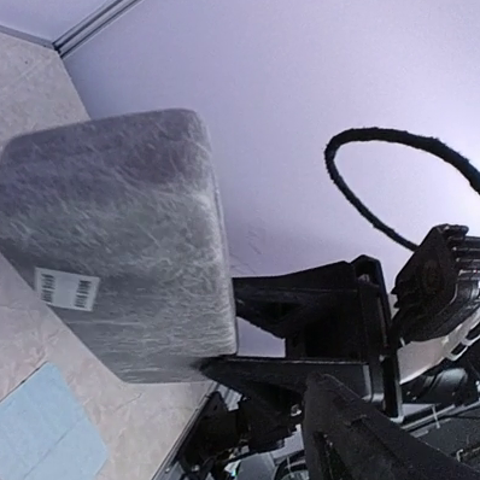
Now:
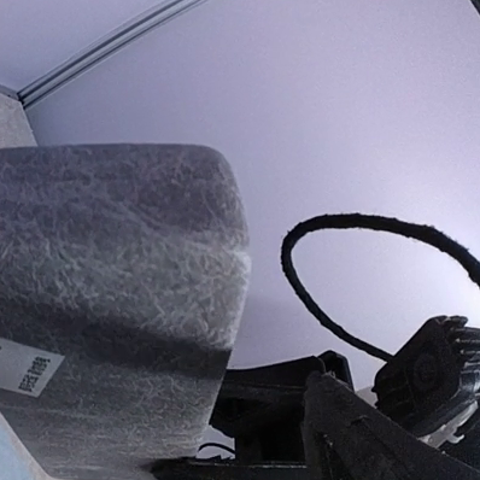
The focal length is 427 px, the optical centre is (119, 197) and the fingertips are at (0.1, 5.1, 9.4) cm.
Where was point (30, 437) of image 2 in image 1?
[96, 345]
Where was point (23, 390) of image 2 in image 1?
[78, 307]
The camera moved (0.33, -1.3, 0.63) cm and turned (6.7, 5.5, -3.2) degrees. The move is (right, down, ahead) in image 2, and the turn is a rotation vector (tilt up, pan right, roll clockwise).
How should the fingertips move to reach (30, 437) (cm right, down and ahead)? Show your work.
Match in image 1: (96, 345)
Lens distortion: too large to triangulate
Estimated depth ≈ 12.6 cm
Right of the camera ≈ -3.0 cm
Down from the camera ≈ 8.1 cm
Offset = (right, down, depth) - fingertips = (-3.0, 8.1, 12.6) - (0.1, 5.1, 9.4) = (-3.1, 3.0, 3.2) cm
Between the fingers? no
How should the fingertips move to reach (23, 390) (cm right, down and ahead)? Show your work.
Match in image 1: (78, 307)
Lens distortion: too large to triangulate
Estimated depth ≈ 10.4 cm
Right of the camera ≈ -2.6 cm
Down from the camera ≈ 5.1 cm
Offset = (right, down, depth) - fingertips = (-2.6, 5.1, 10.4) - (0.1, 5.1, 9.4) = (-2.7, 0.0, 1.0) cm
Between the fingers? maybe
